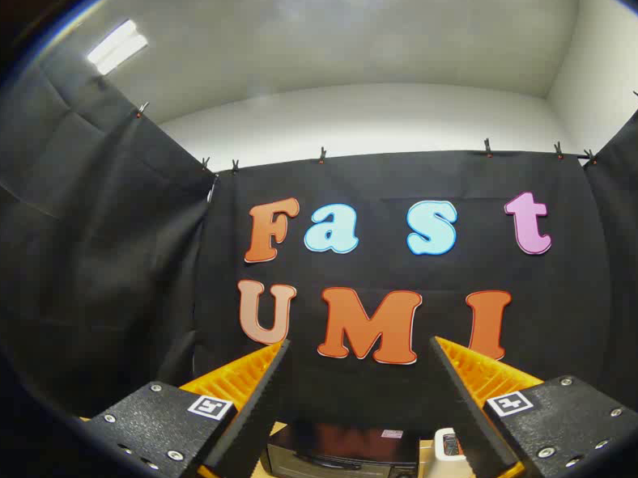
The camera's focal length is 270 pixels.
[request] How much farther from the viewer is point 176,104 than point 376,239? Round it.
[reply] approximately 1.37 m
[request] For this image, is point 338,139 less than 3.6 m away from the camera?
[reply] yes
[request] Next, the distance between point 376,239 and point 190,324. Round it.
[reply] approximately 0.89 m
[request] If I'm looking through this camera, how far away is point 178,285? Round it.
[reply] approximately 1.04 m
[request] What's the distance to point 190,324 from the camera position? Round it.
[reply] approximately 1.02 m
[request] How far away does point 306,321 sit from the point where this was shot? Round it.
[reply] approximately 0.88 m
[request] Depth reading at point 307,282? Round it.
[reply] approximately 0.93 m
